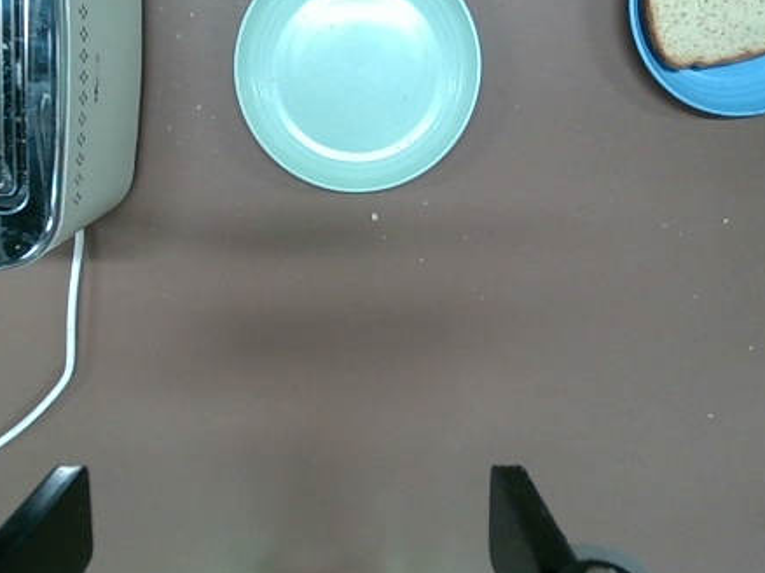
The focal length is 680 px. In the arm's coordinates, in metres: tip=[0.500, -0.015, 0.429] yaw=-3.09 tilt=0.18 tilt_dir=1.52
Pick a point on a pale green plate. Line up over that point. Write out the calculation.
Pale green plate: at (357, 63)
Spot straight below the gripper: (332, 164)
Error right in the picture: about 0.022 m
Error up in the picture: about 0.083 m
Picture right, in the arm's axes = (cos(yaw), sin(yaw)) = (cos(-3.09), sin(-3.09)) = (-0.999, -0.052)
Picture up, in the arm's axes = (-sin(yaw), cos(yaw)) = (0.052, -0.999)
Move = error right * picture right + error up * picture up = 0.022 * (-0.999, -0.052) + 0.083 * (0.052, -0.999) = (-0.018, -0.084) m
Goal = tip + move = (0.500, -0.015) + (-0.018, -0.084) = (0.482, -0.099) m
Length of the move = sqrt((-0.018)^2 + (-0.084)^2) = 0.086 m
Lined up already (within 0.02 m)? 0.086 >= 0.02, so no
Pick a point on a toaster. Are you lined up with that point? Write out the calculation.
Toaster: at (95, 60)
Spot straight below the gripper: (332, 164)
Error right in the picture: about -0.151 m
Error up in the picture: about 0.093 m
Picture right, in the arm's axes = (cos(yaw), sin(yaw)) = (cos(-3.09), sin(-3.09)) = (-0.999, -0.052)
Picture up, in the arm's axes = (-sin(yaw), cos(yaw)) = (0.052, -0.999)
Move = error right * picture right + error up * picture up = -0.151 * (-0.999, -0.052) + 0.093 * (0.052, -0.999) = (0.156, -0.085) m
Goal = tip + move = (0.500, -0.015) + (0.156, -0.085) = (0.656, -0.100) m
Length of the move = sqrt(0.156^2 + (-0.085)^2) = 0.178 m
Lined up (within 0.02 m)? 0.178 >= 0.02, so no
